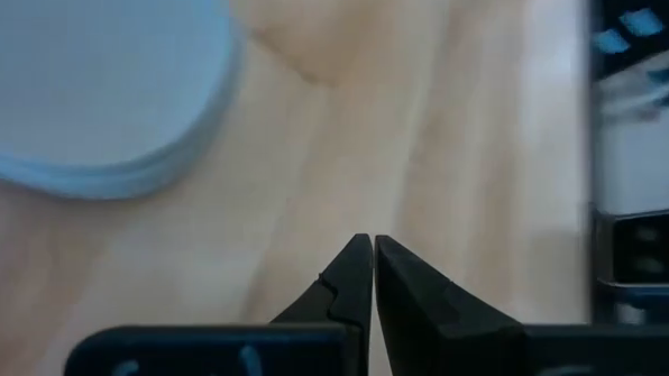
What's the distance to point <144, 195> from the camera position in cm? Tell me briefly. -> Point <144, 195> sits 11.6cm from the camera.
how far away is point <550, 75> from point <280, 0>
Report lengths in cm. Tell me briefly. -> The distance separating point <280, 0> and point <550, 75> is roughly 22.2cm.
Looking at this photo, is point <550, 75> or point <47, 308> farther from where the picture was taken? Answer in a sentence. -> Depth comparison of point <550, 75> and point <47, 308>: the farther is point <550, 75>.
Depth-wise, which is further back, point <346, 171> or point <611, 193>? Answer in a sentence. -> Comparing how far point <346, 171> and point <611, 193> are from the camera, the farther is point <611, 193>.
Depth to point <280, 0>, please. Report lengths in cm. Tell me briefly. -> The camera's distance to point <280, 0> comes out to 16.6cm.
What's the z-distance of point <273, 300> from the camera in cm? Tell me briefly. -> The distance between the lens and point <273, 300> is 12.7cm.
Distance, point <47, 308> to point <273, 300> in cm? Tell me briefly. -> The real-world distance between point <47, 308> and point <273, 300> is approximately 6.3cm.
